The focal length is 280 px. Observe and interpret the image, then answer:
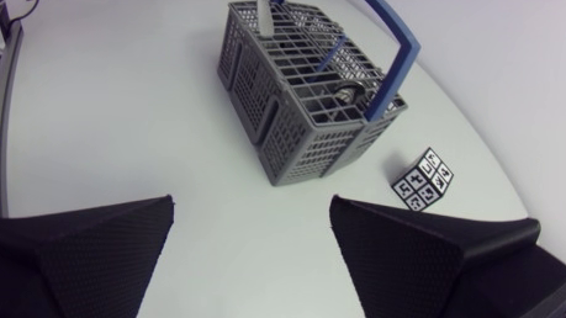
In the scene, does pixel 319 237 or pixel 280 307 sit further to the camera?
pixel 319 237

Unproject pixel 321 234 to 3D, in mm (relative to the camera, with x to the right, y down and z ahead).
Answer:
(45, 89, 317)

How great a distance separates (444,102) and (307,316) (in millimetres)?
582

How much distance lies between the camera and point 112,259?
2.20 inches

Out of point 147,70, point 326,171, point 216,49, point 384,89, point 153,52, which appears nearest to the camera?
point 384,89

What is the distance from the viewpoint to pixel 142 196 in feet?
0.888

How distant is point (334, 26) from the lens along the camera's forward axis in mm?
360

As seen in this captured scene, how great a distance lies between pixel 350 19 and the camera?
0.691 meters

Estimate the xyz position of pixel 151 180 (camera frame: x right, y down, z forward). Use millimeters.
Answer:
(-144, 26, 284)

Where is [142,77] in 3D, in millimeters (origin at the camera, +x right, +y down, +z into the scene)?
(-202, -116, 356)

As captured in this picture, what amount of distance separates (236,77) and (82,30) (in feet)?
1.058

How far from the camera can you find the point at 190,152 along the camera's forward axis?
1.050 feet

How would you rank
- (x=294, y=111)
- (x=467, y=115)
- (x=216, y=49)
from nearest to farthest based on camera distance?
(x=294, y=111)
(x=216, y=49)
(x=467, y=115)

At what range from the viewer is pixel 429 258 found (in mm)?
54

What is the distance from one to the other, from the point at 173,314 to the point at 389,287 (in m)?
0.227

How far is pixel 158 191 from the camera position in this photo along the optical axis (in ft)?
0.921

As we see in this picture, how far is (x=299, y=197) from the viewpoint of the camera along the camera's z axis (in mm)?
335

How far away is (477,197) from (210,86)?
1.737 ft

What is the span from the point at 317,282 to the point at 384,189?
0.565 ft

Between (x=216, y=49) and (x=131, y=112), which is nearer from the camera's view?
(x=131, y=112)

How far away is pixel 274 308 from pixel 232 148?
195 millimetres

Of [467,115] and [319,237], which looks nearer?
[319,237]

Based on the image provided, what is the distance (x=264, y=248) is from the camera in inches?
11.31
